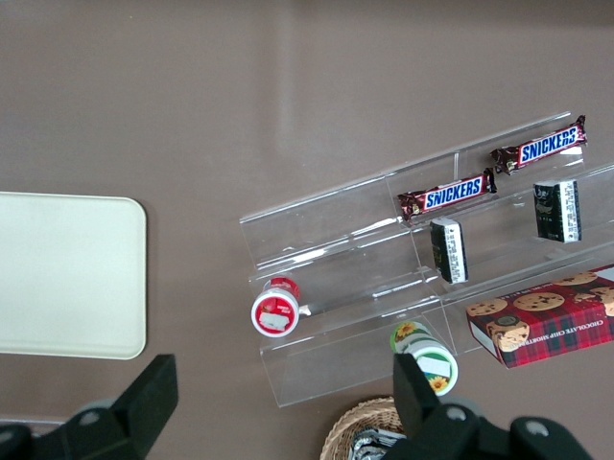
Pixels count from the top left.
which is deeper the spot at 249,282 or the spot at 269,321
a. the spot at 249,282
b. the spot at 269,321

a

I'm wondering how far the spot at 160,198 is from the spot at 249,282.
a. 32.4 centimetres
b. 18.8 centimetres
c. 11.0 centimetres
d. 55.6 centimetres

b

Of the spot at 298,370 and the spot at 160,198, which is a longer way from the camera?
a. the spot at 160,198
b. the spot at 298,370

a

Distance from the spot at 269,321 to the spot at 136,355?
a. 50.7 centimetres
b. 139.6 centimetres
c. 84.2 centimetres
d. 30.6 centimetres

d

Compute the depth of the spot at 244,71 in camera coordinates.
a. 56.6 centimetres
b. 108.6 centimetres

a

